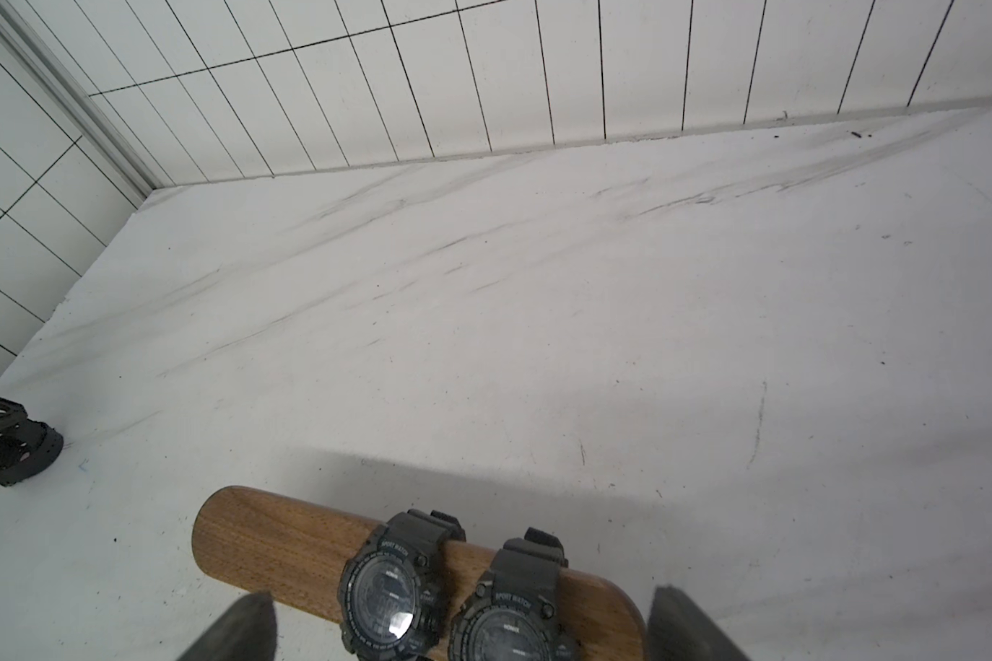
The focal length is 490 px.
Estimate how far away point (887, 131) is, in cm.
41.7
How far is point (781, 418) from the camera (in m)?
0.309
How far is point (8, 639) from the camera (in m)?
0.380
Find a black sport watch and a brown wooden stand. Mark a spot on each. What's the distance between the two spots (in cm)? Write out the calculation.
Black sport watch: at (512, 654), depth ≈ 19.6 cm
Brown wooden stand: at (272, 543), depth ≈ 27.2 cm
Difference in the image plane ≈ 12.7 cm
Depth difference = 27.2 - 19.6 = 7.6 cm
Total distance = √(difference in the image plane² + depth difference²) = √(12.7² + 7.6²) = 14.8 cm
